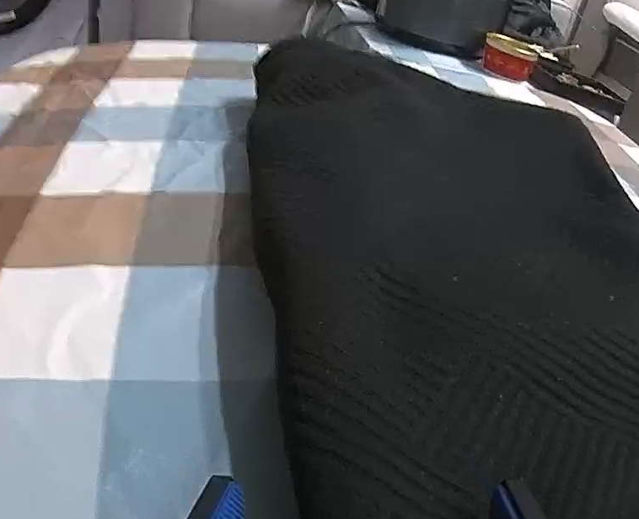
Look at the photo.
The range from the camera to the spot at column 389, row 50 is 1002 millimetres.
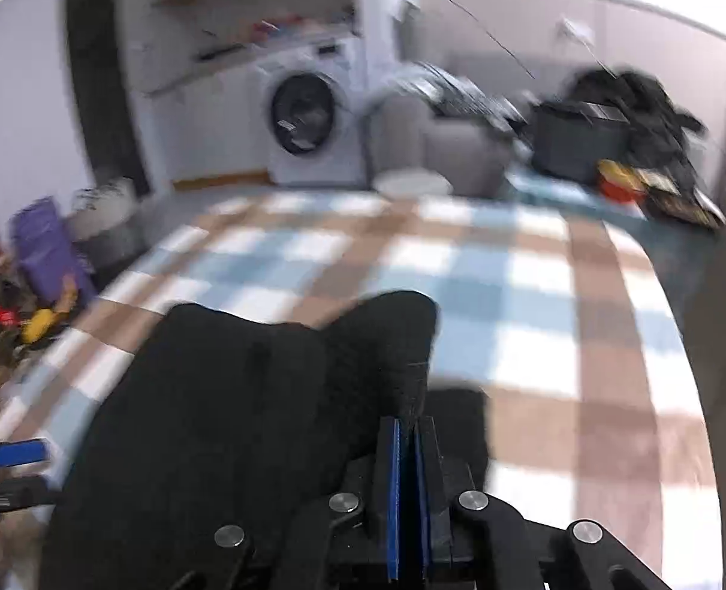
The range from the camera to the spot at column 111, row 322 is 400 millimetres.
